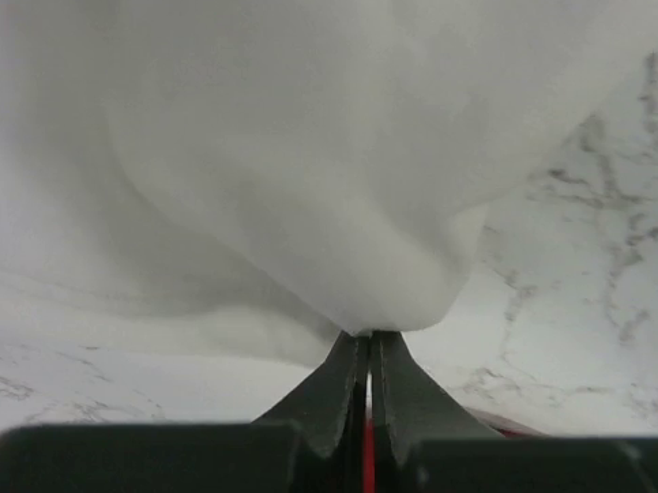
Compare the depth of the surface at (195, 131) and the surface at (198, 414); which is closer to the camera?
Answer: The surface at (195, 131), it seems.
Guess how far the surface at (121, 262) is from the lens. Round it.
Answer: Around 0.16 meters.
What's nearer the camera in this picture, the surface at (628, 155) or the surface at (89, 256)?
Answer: Should be the surface at (628, 155).
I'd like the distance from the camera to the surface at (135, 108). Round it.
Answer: The surface at (135, 108) sits about 0.12 meters away.
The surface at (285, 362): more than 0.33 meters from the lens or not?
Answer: No
